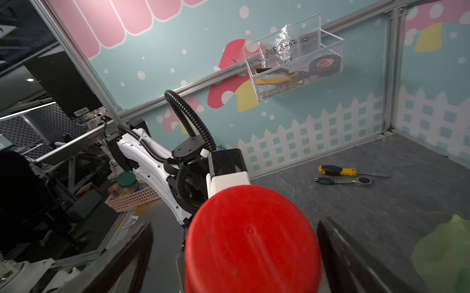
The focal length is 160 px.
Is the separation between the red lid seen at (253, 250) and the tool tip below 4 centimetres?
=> yes
